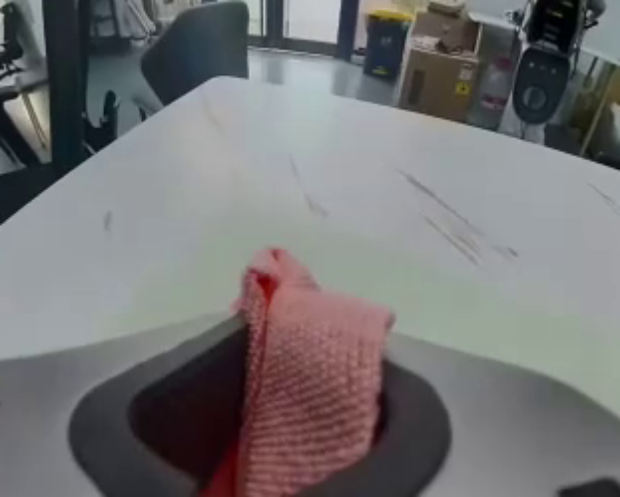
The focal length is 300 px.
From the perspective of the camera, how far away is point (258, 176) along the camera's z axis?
0.915ft

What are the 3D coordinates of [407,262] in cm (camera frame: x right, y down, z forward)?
(7.4, 1.2, 23.4)

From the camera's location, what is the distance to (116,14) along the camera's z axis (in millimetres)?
2384

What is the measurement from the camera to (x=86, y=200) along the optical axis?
0.235 meters

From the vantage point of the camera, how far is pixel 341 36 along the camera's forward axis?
2519mm

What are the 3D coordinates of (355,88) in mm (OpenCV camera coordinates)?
(420, -1307, 2286)

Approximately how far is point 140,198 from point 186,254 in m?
0.082

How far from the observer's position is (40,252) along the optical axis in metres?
0.195

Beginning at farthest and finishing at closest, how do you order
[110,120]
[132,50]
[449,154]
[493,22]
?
[132,50] → [493,22] → [110,120] → [449,154]

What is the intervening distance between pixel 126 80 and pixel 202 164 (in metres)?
2.853

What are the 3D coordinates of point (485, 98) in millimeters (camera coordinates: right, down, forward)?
(1303, -988, 1863)

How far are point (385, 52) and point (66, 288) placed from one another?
283.8cm

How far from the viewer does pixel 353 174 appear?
11.57 inches

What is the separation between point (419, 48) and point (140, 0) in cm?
314.3

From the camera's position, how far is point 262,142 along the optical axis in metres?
0.315

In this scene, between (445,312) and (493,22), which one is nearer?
(445,312)

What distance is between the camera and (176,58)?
0.724 metres

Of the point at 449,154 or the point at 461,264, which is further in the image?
the point at 449,154

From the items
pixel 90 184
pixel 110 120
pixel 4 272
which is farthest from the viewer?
pixel 110 120

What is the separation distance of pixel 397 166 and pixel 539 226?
154 mm

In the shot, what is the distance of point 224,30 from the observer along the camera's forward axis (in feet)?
2.518

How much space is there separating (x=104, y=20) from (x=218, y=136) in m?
4.029

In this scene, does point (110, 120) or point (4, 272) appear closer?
point (4, 272)
